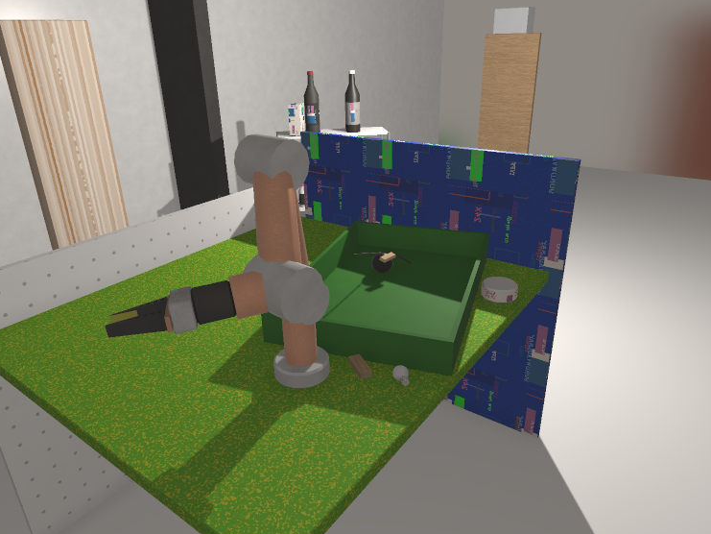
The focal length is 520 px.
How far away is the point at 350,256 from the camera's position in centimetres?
153.0

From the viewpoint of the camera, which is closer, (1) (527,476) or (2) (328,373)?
(2) (328,373)

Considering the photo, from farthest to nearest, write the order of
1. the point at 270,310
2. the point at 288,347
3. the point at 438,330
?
the point at 438,330, the point at 288,347, the point at 270,310

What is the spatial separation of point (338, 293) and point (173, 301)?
26.28 inches

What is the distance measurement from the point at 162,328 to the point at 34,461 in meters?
0.97

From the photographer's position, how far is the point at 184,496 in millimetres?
744

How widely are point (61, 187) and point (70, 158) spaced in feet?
0.39

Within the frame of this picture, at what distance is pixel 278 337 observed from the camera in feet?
3.61

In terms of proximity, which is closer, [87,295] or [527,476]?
[87,295]

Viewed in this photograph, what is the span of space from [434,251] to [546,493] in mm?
773

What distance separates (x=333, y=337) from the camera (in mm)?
1051

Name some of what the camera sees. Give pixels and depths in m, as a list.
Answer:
- ball (380, 264): 1.387 m
- can (499, 289): 1.246 m
- block (360, 366): 1.002 m
- bulb (401, 375): 0.964 m

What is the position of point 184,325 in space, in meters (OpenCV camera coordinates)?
(-0.220, 0.075, 0.671)

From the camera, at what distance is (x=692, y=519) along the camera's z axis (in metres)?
1.45

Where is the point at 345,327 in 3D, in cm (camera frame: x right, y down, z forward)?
(-1.9, 11.8, 103.1)

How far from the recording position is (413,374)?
1.00 metres

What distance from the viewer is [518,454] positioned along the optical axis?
1.67m

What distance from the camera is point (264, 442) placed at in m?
0.84
